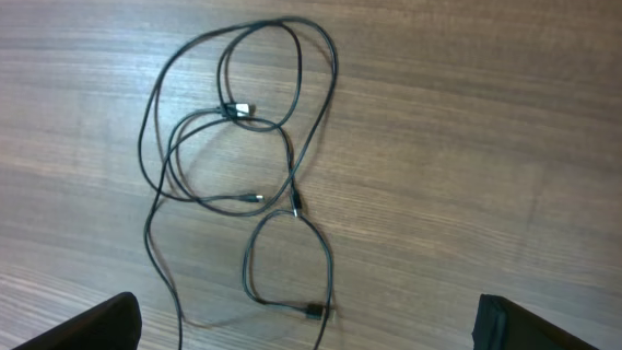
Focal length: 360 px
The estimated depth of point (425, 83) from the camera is 13 in.
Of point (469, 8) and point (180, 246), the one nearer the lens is point (469, 8).
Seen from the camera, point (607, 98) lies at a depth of 12 in.
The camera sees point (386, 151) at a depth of 13 in.
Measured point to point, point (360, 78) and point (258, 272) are 9 in apart.
